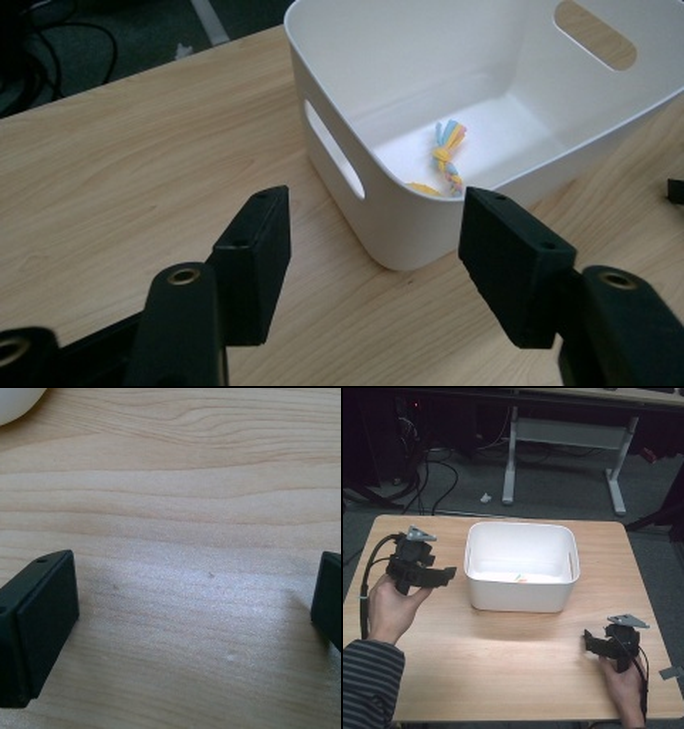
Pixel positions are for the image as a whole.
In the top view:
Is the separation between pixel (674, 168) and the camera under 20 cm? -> no
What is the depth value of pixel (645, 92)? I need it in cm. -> About 28.1 cm.
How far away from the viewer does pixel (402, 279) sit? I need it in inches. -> I'd estimate 11.6 in.
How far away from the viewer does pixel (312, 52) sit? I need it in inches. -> Close to 10.6 in.
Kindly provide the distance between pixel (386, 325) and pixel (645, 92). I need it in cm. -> 28.3 cm
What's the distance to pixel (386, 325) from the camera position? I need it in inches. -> I'd estimate 10.9 in.
